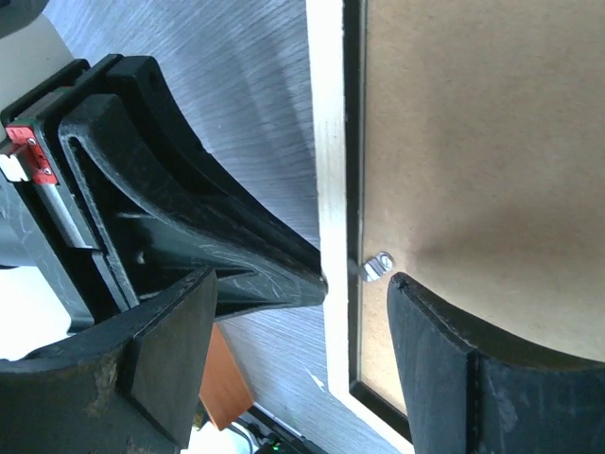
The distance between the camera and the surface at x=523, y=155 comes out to 0.105 m.
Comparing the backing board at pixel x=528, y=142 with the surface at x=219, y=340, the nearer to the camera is the backing board at pixel x=528, y=142.
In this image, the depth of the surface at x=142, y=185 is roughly 0.137 m.
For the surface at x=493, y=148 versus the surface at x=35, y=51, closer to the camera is the surface at x=493, y=148.
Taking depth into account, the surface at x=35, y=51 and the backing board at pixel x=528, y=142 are 0.151 m apart.
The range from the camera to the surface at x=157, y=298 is 0.113 m.
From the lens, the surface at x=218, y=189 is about 0.170 m away.
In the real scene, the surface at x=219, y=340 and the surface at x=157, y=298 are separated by 0.323 m, point to point.
